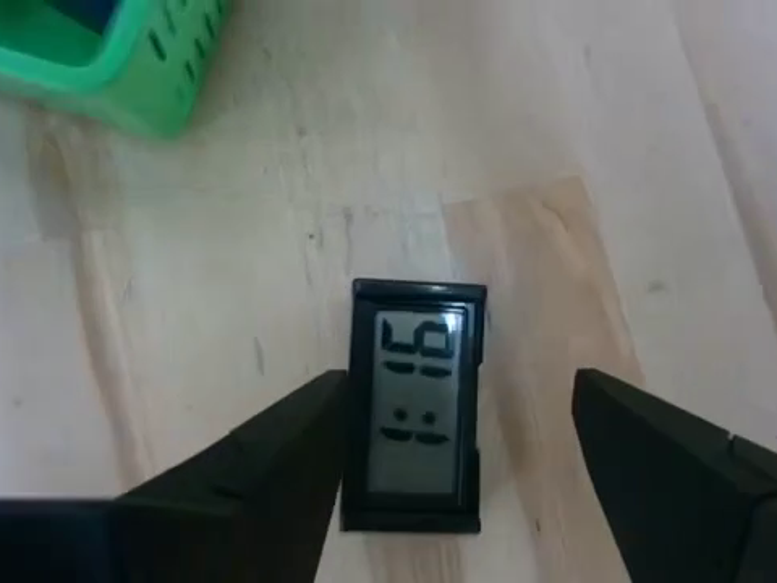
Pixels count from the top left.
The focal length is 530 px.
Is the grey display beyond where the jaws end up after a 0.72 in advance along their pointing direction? nope
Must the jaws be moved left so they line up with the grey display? yep
